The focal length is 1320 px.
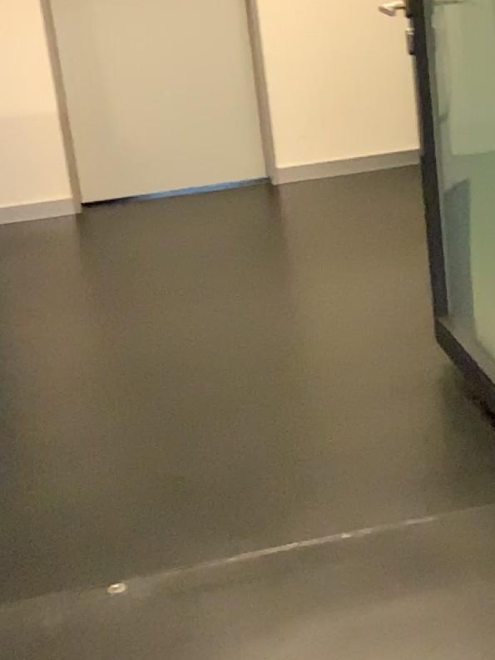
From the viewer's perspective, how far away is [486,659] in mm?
2354

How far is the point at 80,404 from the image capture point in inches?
153

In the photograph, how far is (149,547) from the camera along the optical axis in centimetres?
296

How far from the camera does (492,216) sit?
3377mm

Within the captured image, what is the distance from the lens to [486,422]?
3.36 metres

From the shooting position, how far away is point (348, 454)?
3.31 meters

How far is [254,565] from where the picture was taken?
2.79 metres
